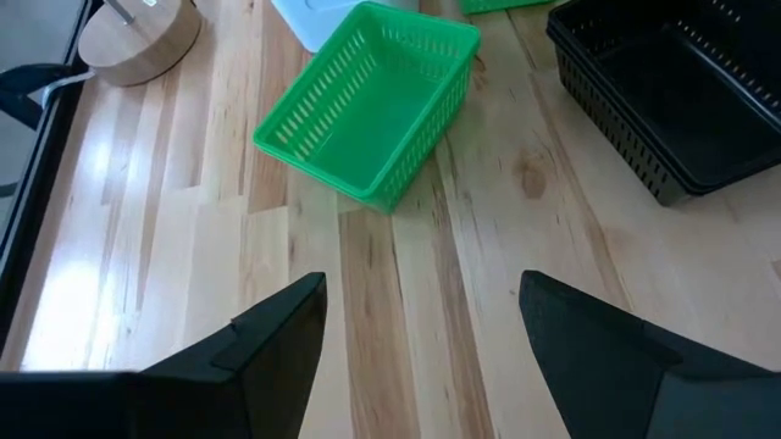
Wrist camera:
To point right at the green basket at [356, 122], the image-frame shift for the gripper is up.
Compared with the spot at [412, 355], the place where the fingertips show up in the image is higher.
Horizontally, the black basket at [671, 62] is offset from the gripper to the right.
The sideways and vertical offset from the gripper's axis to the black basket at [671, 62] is 20.6 centimeters to the right and 6.9 centimeters up.
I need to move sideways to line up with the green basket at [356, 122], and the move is 4.4 centimeters to the left.
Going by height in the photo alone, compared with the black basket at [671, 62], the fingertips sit lower.
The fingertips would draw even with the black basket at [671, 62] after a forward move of 23.3 centimeters.
